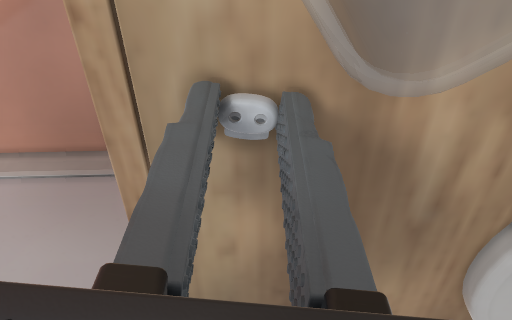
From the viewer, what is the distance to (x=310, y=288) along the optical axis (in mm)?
81

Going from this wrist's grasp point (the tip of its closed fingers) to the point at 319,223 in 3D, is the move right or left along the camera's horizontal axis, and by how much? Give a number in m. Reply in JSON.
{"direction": "right", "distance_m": 0.018}

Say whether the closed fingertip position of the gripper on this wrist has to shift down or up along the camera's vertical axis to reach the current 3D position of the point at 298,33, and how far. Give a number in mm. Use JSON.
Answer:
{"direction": "up", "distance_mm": 28}

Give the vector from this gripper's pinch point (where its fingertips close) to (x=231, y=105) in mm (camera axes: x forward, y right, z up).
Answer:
(-8, -7, -1)

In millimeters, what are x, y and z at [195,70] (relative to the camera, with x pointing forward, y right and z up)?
(169, -25, 37)

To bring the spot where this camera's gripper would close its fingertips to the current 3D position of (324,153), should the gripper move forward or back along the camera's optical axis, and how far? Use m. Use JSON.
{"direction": "back", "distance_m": 0.042}

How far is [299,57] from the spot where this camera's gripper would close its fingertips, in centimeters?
2.9

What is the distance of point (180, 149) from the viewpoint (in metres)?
0.12

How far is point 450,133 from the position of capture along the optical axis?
0.634 feet

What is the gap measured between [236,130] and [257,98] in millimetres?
16

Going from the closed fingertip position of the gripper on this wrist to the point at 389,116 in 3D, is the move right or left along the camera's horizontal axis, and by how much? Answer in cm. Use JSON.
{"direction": "right", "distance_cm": 6.4}

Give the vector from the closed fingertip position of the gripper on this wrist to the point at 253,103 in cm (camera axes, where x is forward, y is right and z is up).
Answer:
(-0.8, 0.2, 0.0)

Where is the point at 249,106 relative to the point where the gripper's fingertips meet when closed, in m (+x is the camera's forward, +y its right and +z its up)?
(-0.008, 0.000, -0.001)

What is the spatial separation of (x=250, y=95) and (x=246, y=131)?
0.01 meters

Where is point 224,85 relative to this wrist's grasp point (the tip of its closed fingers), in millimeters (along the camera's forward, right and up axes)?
(7, -11, 10)

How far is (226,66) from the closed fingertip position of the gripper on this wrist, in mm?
19

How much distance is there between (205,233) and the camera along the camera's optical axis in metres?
0.23

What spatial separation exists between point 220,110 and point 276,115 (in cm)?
2.2

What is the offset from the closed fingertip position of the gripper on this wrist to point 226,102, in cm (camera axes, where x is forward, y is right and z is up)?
(-0.7, -0.9, 0.0)

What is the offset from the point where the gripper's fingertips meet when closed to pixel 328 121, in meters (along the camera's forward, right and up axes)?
(0.020, 0.036, -0.005)
